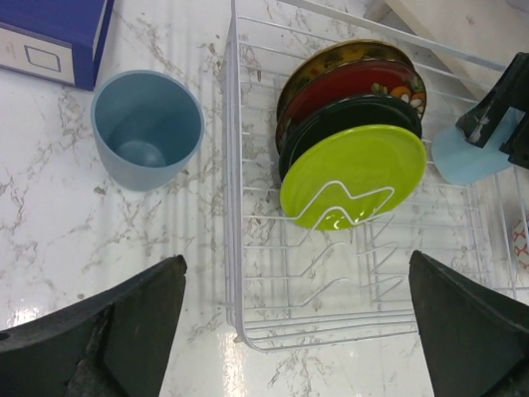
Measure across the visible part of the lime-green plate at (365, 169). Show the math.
Real size ≈ 14.7 cm
Edge pixels: (282, 207), (422, 146)
Apparent size = √((422 - 282)² + (207 - 146)²) = 153 px
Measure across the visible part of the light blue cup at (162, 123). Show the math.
Real size ≈ 7.8 cm
Edge pixels: (95, 141), (202, 114)
Apparent size = √((202 - 95)² + (141 - 114)²) = 110 px
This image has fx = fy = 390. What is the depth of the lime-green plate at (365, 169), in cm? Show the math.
Distance from the camera = focal length × real size / apparent size = 390 × 14.7 / 153 = 37.5 cm
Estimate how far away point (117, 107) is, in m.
0.312
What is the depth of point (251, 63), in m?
0.455
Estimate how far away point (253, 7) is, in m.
0.474
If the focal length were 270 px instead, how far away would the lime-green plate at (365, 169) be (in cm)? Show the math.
Distance from the camera = focal length × real size / apparent size = 270 × 14.7 / 153 = 25.9 cm
